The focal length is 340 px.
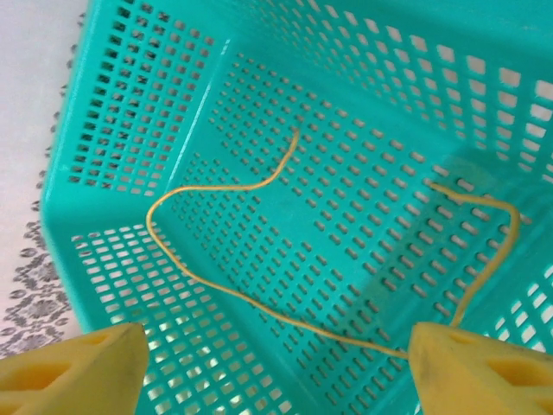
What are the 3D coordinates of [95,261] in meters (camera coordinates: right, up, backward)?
(-0.149, -0.041, -0.278)

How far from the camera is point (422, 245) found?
0.192m

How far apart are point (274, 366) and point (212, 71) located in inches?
10.05

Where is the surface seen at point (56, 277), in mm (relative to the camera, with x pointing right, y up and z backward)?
(-256, -77, -391)

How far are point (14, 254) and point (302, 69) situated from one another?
1.103 ft

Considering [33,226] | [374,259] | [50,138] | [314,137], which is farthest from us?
[33,226]

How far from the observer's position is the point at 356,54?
6.59 inches

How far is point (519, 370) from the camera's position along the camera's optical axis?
0.071m

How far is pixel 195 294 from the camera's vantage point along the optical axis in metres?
0.285

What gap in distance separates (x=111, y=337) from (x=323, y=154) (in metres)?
0.185

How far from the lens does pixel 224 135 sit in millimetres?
301

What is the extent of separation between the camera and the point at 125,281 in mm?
273

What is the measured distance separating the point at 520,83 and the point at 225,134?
0.234 m

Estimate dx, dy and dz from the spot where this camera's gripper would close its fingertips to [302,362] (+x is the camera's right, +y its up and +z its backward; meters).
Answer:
(0.018, -0.074, -0.151)

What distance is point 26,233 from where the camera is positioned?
1.111 ft

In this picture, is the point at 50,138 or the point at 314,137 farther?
the point at 50,138

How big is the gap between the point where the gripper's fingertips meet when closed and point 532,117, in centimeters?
11.1

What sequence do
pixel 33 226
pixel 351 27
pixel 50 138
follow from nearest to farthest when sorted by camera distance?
pixel 351 27
pixel 50 138
pixel 33 226

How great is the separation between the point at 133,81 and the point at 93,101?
0.036m

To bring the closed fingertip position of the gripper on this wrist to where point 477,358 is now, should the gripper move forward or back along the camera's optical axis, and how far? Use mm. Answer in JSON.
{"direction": "back", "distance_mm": 24}

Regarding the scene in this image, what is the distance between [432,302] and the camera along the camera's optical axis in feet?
0.617

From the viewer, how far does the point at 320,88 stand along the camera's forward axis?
0.777 ft

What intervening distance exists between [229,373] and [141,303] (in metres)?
0.086

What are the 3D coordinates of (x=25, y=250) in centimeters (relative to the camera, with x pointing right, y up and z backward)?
(-26.0, -4.0, -34.8)

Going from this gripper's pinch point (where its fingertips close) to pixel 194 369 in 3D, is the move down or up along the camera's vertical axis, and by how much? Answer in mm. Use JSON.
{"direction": "down", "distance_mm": 74}

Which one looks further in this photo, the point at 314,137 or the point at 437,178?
the point at 314,137

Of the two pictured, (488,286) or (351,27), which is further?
(488,286)
